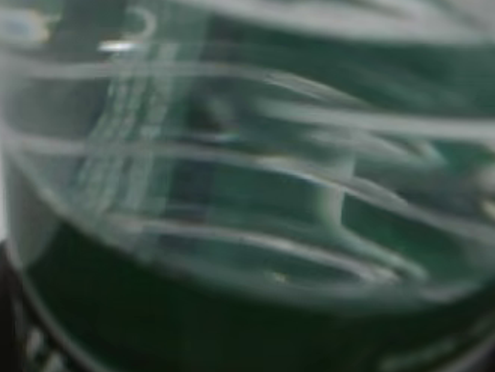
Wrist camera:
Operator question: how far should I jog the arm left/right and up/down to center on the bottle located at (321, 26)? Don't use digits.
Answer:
right by three centimetres and up by zero centimetres
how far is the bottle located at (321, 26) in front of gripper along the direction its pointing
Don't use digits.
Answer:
fifteen centimetres
